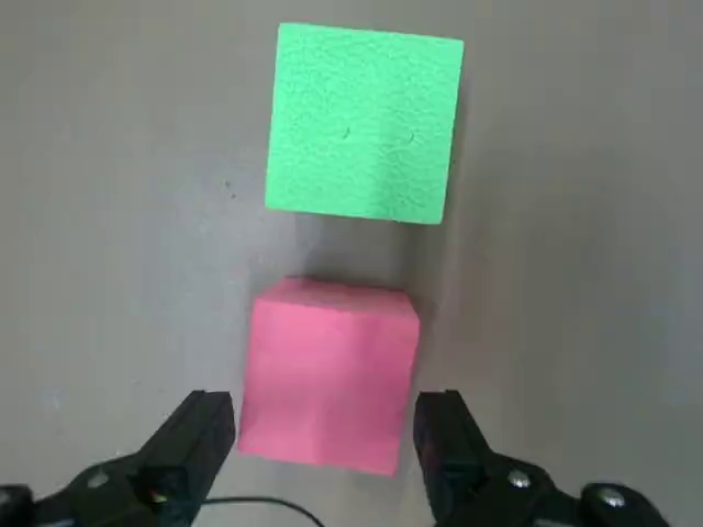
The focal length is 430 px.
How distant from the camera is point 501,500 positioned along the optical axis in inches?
3.37

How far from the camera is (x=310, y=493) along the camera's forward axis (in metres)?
0.217

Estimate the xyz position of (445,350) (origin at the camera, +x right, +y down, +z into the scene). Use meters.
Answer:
(0.044, 0.041, 0.208)

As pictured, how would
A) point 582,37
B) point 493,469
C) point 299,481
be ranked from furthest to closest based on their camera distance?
1. point 299,481
2. point 582,37
3. point 493,469

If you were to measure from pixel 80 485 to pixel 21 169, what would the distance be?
0.178 metres

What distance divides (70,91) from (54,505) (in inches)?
7.36

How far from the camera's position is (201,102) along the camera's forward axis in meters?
0.197

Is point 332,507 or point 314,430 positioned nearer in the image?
point 314,430

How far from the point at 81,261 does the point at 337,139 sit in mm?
150

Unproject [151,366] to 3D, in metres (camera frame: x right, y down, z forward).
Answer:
(-0.102, 0.049, 0.211)

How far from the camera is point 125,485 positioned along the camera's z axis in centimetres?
8.9

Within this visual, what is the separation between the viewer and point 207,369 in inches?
8.31

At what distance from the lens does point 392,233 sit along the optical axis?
20.2 cm

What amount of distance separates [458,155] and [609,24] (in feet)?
0.289

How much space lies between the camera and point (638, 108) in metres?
0.194

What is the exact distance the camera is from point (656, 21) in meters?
0.190

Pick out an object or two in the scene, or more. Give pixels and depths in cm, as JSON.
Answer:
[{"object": "red foam cube", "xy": [327, 372], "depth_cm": 15.0}, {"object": "green foam cube", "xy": [366, 124], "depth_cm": 13.8}]
